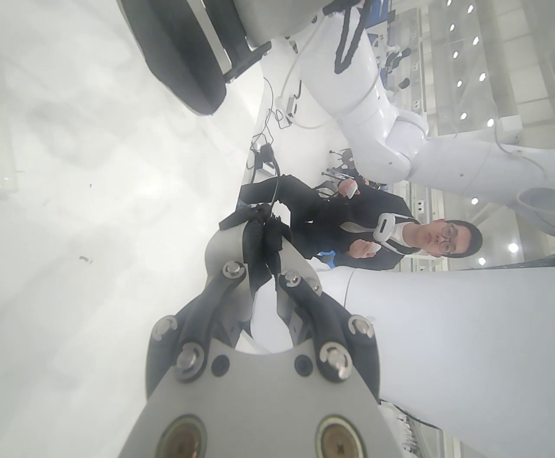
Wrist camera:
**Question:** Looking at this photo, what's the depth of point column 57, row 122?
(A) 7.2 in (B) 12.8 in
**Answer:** (A)

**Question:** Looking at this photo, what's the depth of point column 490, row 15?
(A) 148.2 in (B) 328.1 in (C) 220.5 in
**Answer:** (A)

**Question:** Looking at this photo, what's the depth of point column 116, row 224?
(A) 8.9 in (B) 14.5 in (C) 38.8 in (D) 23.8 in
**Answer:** (A)

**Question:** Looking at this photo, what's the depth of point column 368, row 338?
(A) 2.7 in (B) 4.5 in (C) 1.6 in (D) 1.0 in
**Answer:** (A)

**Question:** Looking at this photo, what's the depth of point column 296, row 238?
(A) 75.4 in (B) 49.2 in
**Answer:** (B)

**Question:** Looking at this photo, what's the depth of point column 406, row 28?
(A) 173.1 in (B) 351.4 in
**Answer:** (A)

